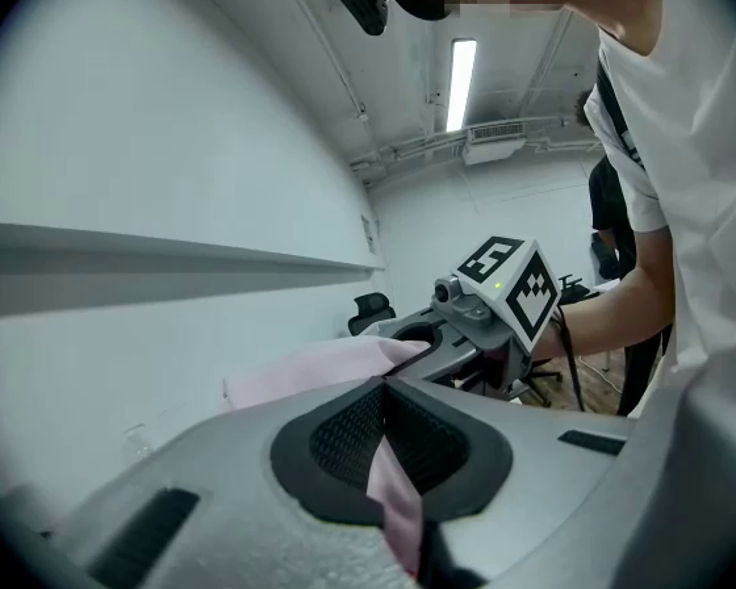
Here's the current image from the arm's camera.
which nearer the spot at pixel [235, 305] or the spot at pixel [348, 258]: The spot at pixel [235, 305].
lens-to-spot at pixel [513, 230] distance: 257 centimeters.
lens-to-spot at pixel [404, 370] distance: 15 centimeters.
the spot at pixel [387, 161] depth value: 260 centimeters.
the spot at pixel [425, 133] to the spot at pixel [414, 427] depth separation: 207 centimeters.
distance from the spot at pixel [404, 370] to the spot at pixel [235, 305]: 88 centimeters.
